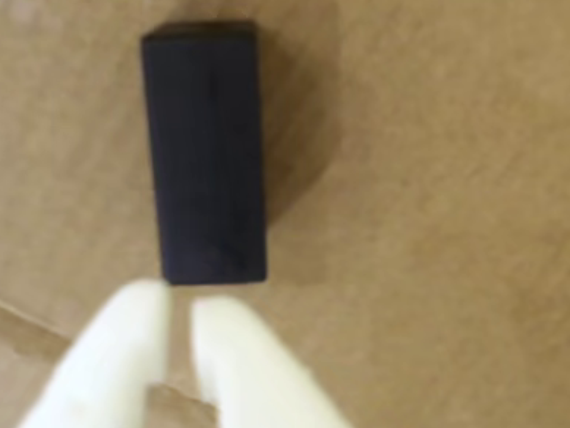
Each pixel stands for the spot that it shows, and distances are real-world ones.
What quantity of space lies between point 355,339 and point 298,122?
0.124ft

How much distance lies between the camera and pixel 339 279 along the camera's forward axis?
0.204 meters

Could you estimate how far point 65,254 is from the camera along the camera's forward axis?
0.659 ft

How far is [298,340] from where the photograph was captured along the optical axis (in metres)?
0.208

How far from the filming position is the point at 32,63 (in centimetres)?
19.4

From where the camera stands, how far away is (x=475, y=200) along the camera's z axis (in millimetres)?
201

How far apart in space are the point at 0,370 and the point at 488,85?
0.089 meters

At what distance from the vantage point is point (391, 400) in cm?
21.2

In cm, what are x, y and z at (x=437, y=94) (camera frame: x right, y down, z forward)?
(2.4, -1.9, 19.6)

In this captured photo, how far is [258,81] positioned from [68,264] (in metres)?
0.047

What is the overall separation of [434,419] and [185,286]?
0.162ft

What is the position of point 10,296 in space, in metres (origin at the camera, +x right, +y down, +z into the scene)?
(-0.043, 0.013, 0.202)

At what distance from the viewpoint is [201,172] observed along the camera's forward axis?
18.0cm

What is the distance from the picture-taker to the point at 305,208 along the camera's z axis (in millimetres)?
200

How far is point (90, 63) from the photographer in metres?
0.194

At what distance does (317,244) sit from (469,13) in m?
0.044

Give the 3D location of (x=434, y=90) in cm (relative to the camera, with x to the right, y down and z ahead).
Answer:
(2.3, -1.9, 19.6)
